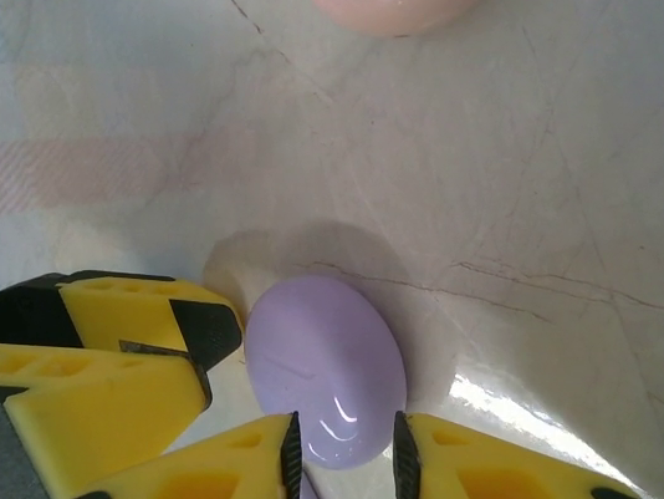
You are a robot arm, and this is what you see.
Tell me the distance from the viewpoint to the point at [476, 337]. I need it in centimeters. No need to be exact.

10 cm

Along the viewing direction, how far away is the point at [287, 178]? I need it in centimeters. No need to be exact.

14 cm

distance the point at [573, 415] and the point at [423, 325]
I need it in centimeters. No need to be exact.

4 cm

For this photo, is the point at [348, 395] or the point at [229, 473] closer to the camera?

The point at [229, 473]

what's the real distance the point at [229, 473] to the point at [476, 337]
I need it in centimeters. No need to be exact.

6 cm

What is the true 3D distance from the point at [348, 395] to the point at [275, 83]? I need it in centimeters. No need to be exact.

8 cm

